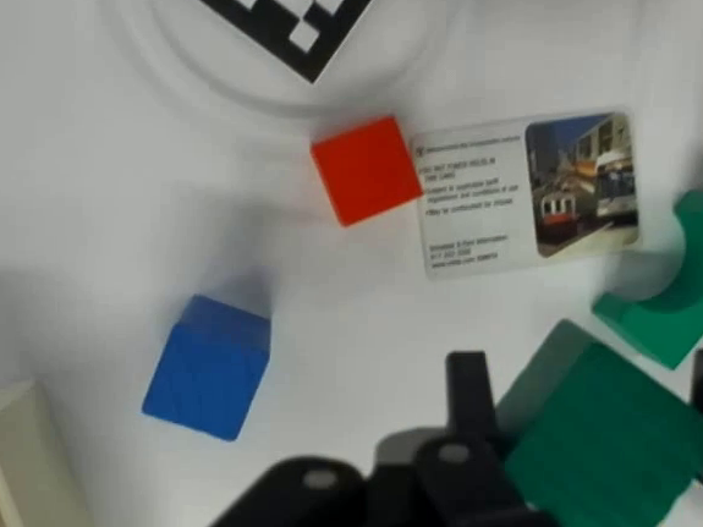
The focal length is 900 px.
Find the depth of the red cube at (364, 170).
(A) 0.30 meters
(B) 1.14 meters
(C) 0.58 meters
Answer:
(A) 0.30 meters
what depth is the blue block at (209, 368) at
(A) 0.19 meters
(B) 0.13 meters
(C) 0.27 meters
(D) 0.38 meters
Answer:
(C) 0.27 meters
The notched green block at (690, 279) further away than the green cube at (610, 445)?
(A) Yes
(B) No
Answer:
(A) Yes
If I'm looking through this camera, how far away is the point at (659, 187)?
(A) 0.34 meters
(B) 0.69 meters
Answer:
(A) 0.34 meters
